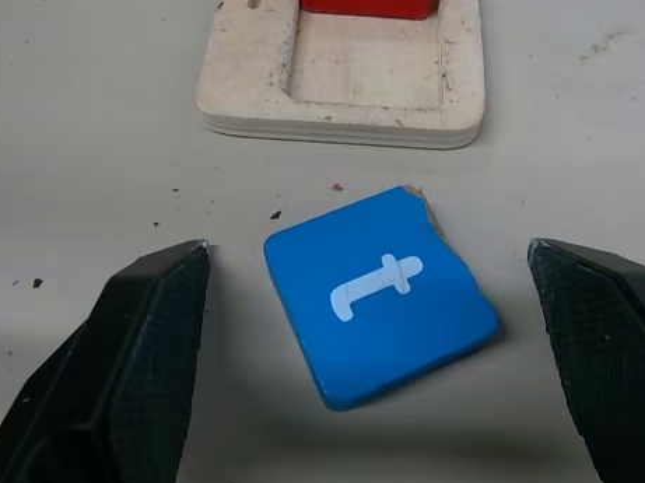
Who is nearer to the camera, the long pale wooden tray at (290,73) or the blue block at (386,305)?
It looks like the blue block is nearer.
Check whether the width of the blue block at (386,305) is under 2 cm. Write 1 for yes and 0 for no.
0
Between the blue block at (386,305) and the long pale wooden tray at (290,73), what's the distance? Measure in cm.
5.7 cm
